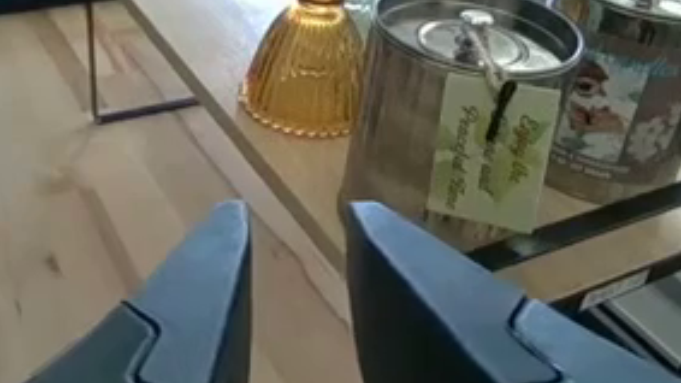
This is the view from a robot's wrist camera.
Depth check: is the spot at (415, 263) in front of the spot at (208, 22) from the camera's point of view? Yes or no?
yes
depth from camera for the spot at (386, 268)
In millimetres, please.
89 mm
Need depth of the spot at (90, 95) from the camera. In millimetres, please.
640 mm
Compute the depth of the spot at (237, 297) in camera coordinates. In millimetres, please.
78 mm
